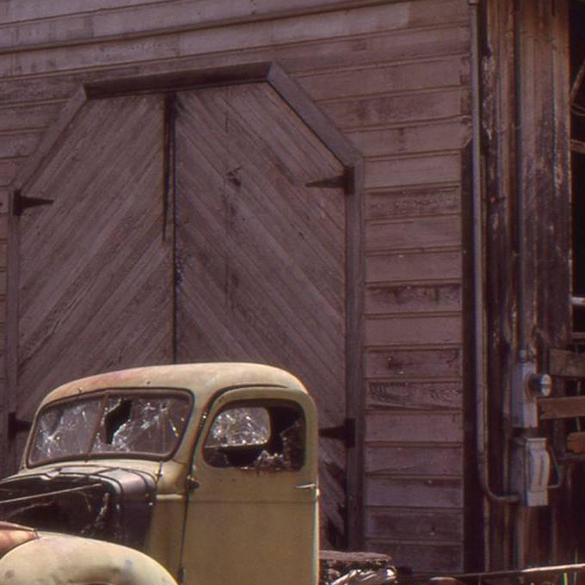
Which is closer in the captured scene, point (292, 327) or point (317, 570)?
point (317, 570)

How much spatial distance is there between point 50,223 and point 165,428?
4177 millimetres

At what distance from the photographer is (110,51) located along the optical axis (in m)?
11.7

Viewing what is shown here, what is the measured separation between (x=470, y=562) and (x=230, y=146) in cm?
333

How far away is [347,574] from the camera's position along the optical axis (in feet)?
28.3

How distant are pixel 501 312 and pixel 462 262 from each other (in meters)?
0.45

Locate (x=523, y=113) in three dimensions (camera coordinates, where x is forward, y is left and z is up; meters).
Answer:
(10.52, -1.56, 1.21)

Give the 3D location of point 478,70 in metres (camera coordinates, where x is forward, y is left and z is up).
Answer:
(10.11, -1.21, 1.44)

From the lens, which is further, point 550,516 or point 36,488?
point 550,516

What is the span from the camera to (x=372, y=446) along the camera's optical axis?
10.2m

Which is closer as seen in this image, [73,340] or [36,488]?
[36,488]

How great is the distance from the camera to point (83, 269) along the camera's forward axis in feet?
38.1

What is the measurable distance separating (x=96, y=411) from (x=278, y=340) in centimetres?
249

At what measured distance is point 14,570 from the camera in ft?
21.7

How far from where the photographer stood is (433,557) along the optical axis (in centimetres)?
998

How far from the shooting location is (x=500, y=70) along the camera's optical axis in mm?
10302

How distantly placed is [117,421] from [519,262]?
333 cm

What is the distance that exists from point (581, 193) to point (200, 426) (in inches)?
273

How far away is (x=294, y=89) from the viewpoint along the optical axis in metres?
10.8

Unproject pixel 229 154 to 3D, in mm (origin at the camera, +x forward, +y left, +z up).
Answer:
(10996, 449, 981)

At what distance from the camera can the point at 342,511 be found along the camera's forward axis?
10.3m
